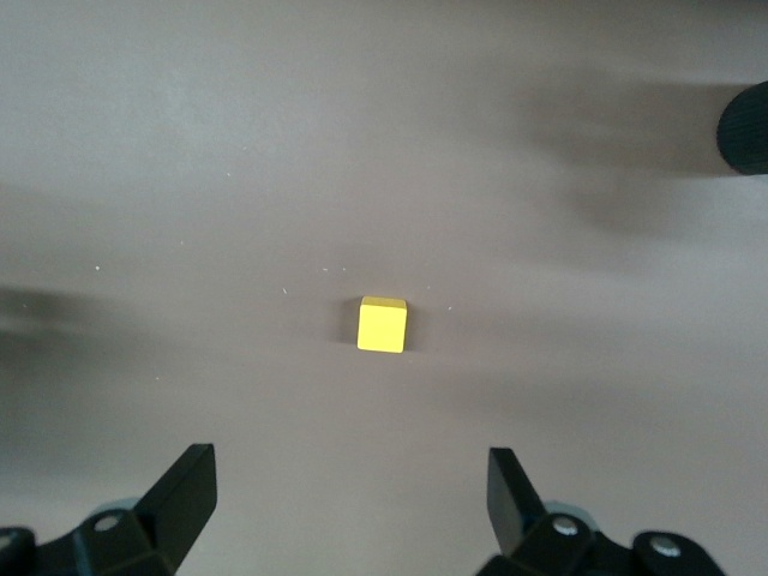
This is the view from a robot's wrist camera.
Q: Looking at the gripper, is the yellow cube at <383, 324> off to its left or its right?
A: right
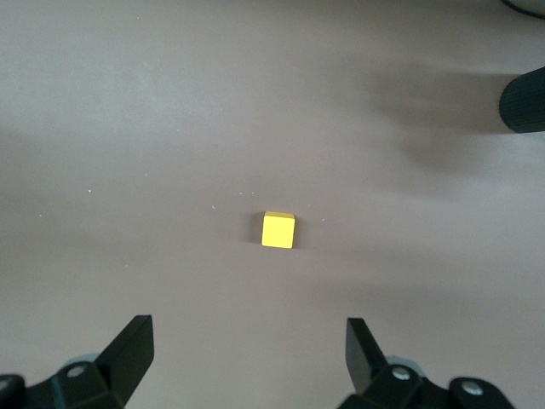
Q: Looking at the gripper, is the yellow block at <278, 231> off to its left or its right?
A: right
